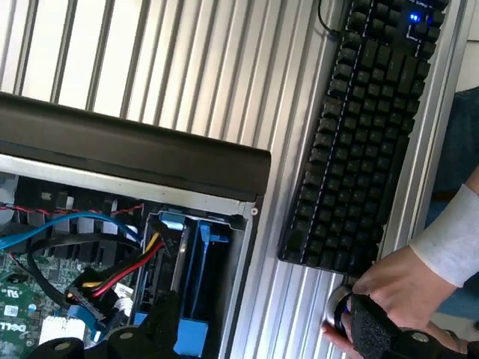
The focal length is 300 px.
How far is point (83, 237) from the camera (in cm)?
22.6
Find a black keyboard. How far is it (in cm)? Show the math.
Pixel: (352, 167)
Opposite edges: (319, 117), (408, 142)
Size in pixels = √((408 - 319)² + (142 - 117)²) = 92 px
Physical size ≈ 11.8 cm
Depth = focal length · physical size / size in pixels = 300 · 11.8 / 92 = 38.5 cm
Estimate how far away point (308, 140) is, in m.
0.371
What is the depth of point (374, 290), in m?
0.314
